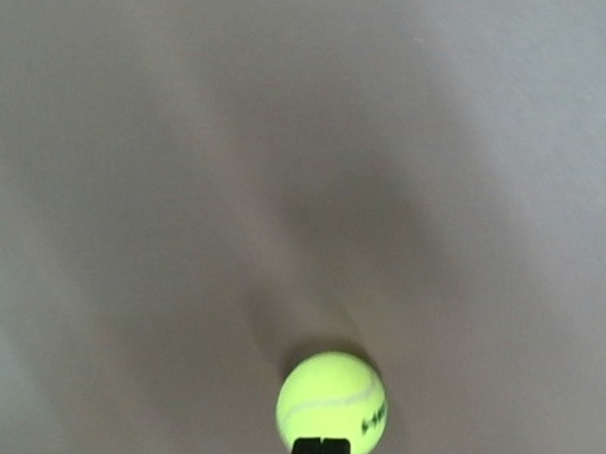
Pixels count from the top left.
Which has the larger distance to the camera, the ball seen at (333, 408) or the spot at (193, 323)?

spot at (193, 323)

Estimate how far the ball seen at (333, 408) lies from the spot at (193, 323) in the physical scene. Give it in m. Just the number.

0.131

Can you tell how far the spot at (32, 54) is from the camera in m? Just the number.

0.397

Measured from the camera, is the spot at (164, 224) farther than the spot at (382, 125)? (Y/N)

Y

